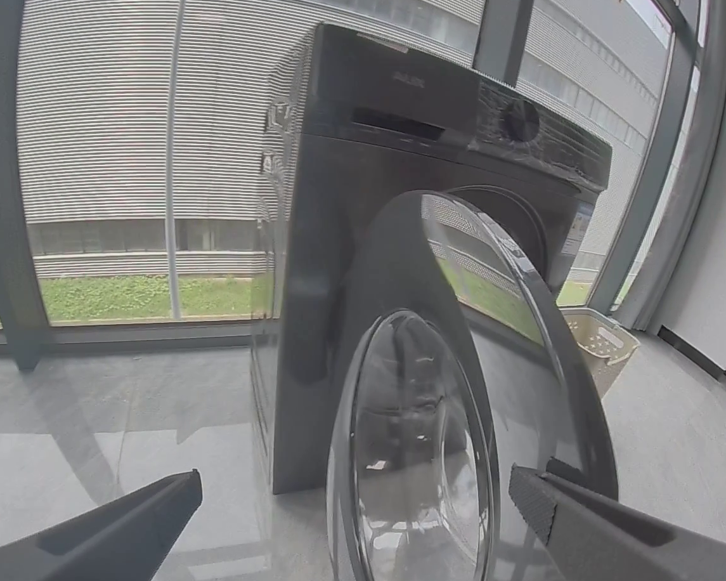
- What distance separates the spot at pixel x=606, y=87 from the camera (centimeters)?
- 121.7 cm
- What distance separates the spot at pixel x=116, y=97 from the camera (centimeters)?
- 67.9 cm
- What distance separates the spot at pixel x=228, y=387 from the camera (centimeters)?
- 90.9 cm
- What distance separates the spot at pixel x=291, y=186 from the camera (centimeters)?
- 35.6 cm
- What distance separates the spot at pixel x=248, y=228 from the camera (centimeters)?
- 100.0 cm
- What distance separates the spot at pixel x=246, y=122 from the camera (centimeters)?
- 85.3 cm
